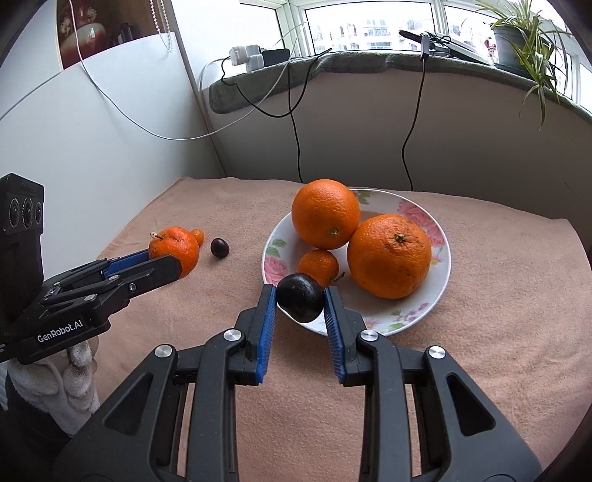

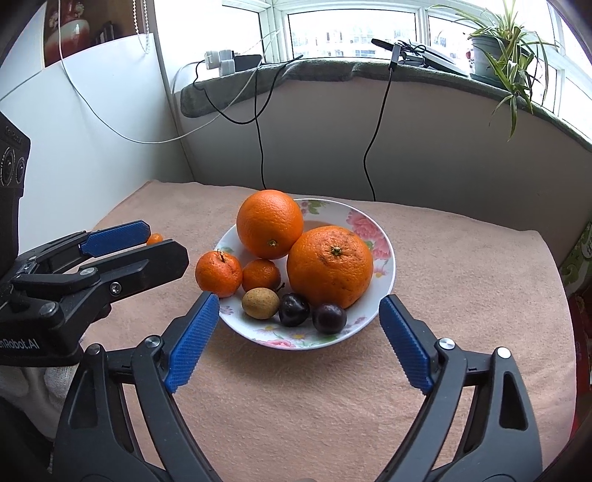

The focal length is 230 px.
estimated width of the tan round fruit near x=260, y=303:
3.0 centimeters
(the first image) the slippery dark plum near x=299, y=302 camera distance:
10.8 centimeters
